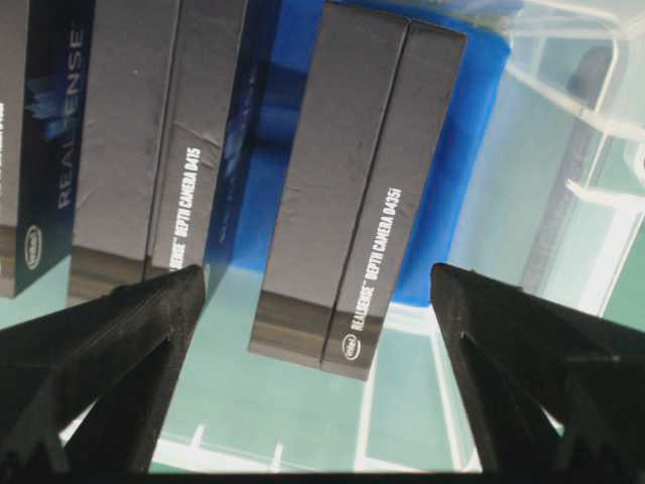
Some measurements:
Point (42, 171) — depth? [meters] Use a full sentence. In camera coordinates, point (42, 171) has a depth of 0.288 m.
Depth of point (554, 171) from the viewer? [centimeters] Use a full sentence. In this image, the depth of point (554, 171) is roughly 21.8 cm.
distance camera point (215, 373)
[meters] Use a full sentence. Point (215, 373) sits 0.288 m from the camera.
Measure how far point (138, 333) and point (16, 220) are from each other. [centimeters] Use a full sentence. From point (138, 333) to point (16, 220) it is 19.3 cm.
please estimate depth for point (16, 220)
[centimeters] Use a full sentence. Looking through the camera, point (16, 220) is about 27.7 cm away.
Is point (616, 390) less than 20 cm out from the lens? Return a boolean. true
